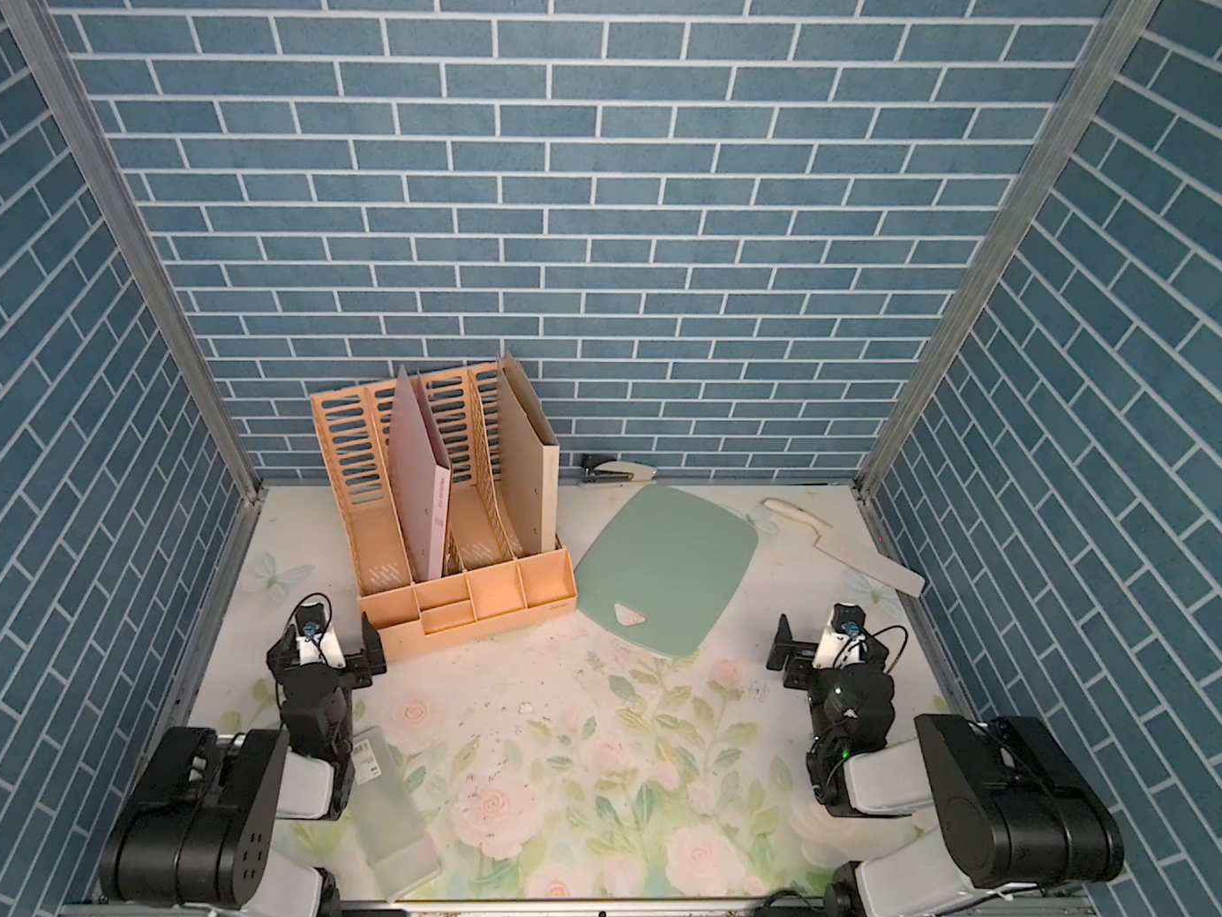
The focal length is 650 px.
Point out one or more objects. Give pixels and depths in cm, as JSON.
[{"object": "beige folder", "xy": [529, 484], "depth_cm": 97.4}, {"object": "pink folder", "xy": [423, 512], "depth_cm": 92.1}, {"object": "black white stapler", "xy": [594, 467], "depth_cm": 122.3}]
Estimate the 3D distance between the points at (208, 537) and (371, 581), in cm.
30.9
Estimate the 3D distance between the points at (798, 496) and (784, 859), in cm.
66.3
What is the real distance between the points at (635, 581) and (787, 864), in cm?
46.3
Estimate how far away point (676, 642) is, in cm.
101.7
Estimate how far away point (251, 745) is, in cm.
50.5
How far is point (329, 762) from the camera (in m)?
0.717
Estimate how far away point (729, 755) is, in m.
0.904
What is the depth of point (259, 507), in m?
1.216
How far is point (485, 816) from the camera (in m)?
0.849
